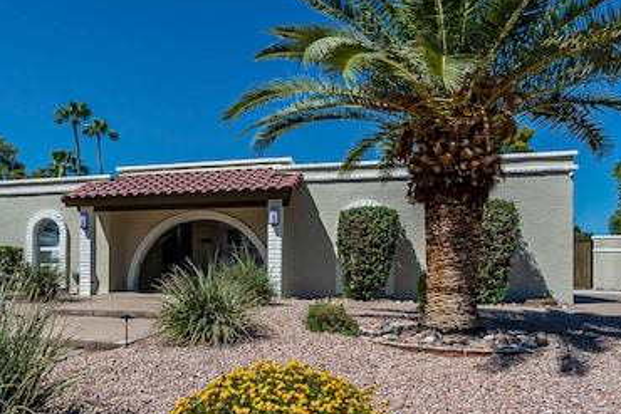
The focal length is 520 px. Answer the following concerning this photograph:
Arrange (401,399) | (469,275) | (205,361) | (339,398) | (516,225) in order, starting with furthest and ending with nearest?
(516,225)
(469,275)
(205,361)
(401,399)
(339,398)

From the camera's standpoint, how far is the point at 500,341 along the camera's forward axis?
23.3 feet

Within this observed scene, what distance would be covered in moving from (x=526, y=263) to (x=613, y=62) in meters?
6.99

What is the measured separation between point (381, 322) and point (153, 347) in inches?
151

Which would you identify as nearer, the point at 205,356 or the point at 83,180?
the point at 205,356

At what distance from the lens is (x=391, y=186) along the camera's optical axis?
14.0 metres

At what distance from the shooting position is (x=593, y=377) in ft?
18.7

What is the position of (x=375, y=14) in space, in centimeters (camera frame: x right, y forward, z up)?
(85, 796, 273)

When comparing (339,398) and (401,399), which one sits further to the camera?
(401,399)

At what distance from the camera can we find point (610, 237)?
22.7 metres

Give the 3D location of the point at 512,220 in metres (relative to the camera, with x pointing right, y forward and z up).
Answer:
(4.52, 12.76, -0.38)

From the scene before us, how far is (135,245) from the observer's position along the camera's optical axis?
604 inches

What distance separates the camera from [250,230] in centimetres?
1463

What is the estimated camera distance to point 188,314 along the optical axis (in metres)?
7.04

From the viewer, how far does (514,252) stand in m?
13.2

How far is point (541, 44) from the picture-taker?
7233mm

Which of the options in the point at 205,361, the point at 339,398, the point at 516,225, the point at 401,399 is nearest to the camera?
the point at 339,398

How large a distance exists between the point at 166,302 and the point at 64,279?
322 inches

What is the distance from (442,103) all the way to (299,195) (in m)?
7.05

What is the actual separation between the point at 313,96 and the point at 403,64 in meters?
1.58

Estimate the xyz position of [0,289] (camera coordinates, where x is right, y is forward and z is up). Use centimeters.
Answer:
(-272, 412, -71)

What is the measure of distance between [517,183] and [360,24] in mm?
7408
